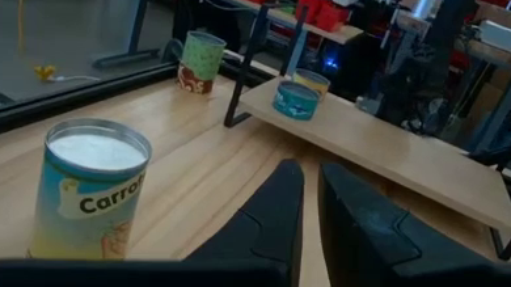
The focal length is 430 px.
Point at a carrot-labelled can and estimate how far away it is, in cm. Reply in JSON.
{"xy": [93, 191], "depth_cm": 26.1}
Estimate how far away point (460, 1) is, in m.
0.676
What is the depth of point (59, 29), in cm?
322.9
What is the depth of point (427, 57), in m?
0.709
